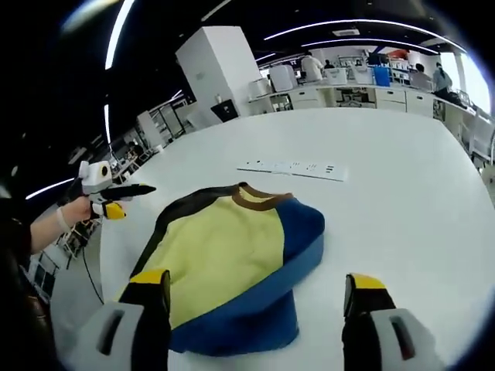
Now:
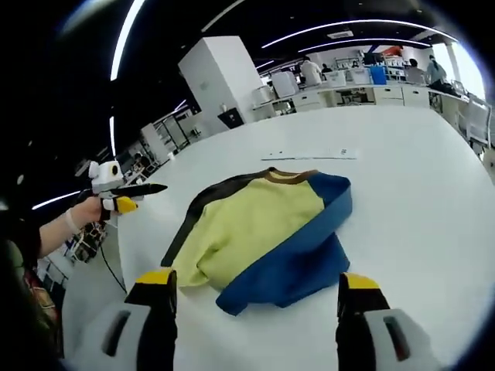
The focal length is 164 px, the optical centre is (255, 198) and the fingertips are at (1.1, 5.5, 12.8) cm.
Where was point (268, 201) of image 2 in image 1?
[231, 228]
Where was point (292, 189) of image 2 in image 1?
[257, 217]
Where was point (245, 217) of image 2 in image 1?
[204, 245]
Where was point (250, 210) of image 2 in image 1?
[210, 237]
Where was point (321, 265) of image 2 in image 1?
[268, 328]
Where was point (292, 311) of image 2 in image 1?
[240, 366]
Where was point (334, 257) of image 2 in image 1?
[284, 321]
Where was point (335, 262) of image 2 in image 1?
[283, 327]
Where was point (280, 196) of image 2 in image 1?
[242, 224]
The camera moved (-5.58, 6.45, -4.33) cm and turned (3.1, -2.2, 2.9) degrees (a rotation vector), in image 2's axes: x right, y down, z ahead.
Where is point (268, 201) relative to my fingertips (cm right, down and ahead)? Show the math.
Match in image 1: (231, 228)
Lens distortion: small
With the camera's turn undone = (231, 228) rotated by (-3.1, 2.2, -2.9) degrees = (239, 238)
Shift in y = 238 - 201 = 37 px
Pixels from centre = 238 - 198 = 40 px
Depth = (focal length · move down - pixels from centre · move ahead) / shift = (164 · 6.45 - 40 · (-4.33)) / 37 = (1057.8 - (-173.2)) / 37 = 1231 / 37 = 33.3 cm
Right of the camera = (x - centre x) · depth / focal length = (268 - 255) · 33.3 / 164 = 2.6 cm
Down from the camera = (y - centre y) · depth / focal length = (201 - 198) · 33.3 / 164 = 0.6 cm
Offset = (right, down, depth) - fingertips = (2.6, 0.6, 33.3) - (1.1, 5.5, 12.8) = (1.5, -4.9, 20.5) cm
Between the fingers? no
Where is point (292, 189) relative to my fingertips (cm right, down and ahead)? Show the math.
Match in image 1: (257, 217)
Lens distortion: small
With the camera's turn undone = (257, 217) rotated by (-3.1, 2.2, -2.9) degrees = (265, 226)
Shift in y = 226 - 189 = 37 px
Pixels from centre = 226 - 198 = 28 px
Depth = (focal length · move down - pixels from centre · move ahead) / shift = (164 · 6.45 - 28 · (-4.33)) / 37 = (1057.8 - (-121.24)) / 37 = 1179.04 / 37 = 31.9 cm
Right of the camera ≈ 7.4 cm
Down from the camera ≈ -1.7 cm
Offset = (right, down, depth) - fingertips = (7.4, -1.7, 31.9) - (1.1, 5.5, 12.8) = (6.3, -7.2, 19.1) cm
Between the fingers? no
